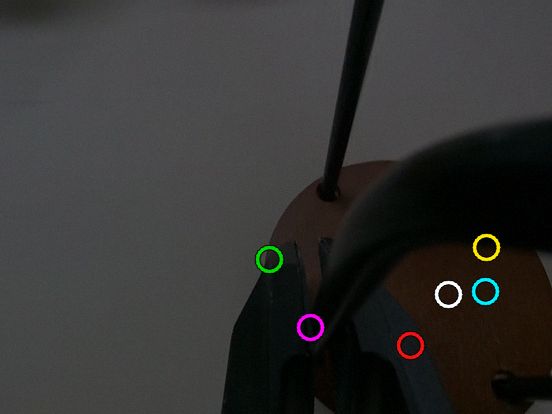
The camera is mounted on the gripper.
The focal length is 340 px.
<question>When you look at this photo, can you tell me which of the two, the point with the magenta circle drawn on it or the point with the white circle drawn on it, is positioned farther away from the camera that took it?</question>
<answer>the point with the white circle drawn on it</answer>
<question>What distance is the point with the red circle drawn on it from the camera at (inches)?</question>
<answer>2.5 in</answer>
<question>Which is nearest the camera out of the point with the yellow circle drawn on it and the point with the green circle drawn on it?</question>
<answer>the point with the green circle drawn on it</answer>
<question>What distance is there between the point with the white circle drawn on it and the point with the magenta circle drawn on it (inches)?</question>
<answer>2.5 in</answer>
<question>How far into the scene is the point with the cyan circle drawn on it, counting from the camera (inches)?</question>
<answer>4.2 in</answer>
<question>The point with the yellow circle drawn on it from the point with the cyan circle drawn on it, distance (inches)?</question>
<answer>0.6 in</answer>
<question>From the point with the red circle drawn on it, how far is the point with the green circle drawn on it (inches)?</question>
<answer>1.4 in</answer>
